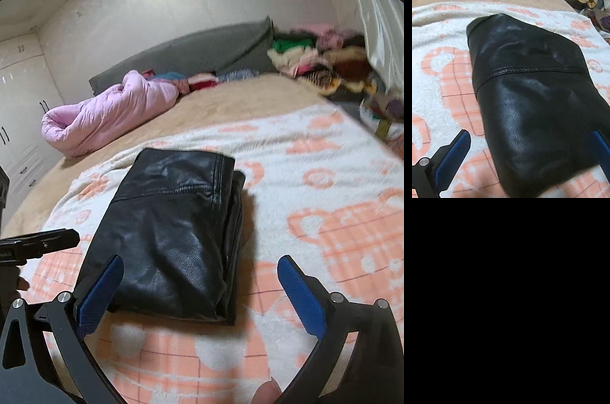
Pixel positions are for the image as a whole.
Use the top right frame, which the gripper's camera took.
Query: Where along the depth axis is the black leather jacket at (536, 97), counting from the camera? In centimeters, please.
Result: 16.0cm
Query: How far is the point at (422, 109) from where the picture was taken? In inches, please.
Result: 7.9in
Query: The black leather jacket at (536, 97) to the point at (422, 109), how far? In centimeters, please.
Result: 17.6cm
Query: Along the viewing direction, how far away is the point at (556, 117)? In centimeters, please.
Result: 15.4cm
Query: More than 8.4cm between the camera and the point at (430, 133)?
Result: yes
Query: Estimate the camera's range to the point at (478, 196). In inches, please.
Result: 6.1in
